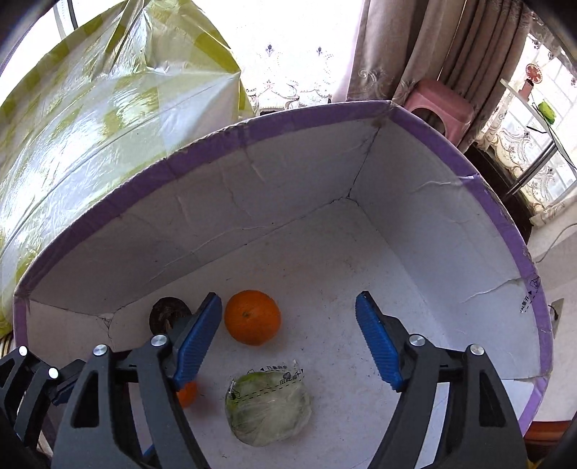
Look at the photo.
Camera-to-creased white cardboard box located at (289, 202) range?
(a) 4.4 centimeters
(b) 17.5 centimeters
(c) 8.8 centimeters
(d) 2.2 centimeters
(b) 17.5 centimeters

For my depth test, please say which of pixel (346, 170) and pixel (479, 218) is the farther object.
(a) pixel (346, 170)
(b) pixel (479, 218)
(a) pixel (346, 170)

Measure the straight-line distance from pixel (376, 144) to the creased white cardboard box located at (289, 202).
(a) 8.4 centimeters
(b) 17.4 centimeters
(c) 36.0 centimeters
(a) 8.4 centimeters

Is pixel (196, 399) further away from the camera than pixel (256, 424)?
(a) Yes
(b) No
(a) Yes

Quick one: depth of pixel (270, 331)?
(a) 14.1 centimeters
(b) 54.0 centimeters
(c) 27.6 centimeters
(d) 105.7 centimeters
(a) 14.1 centimeters

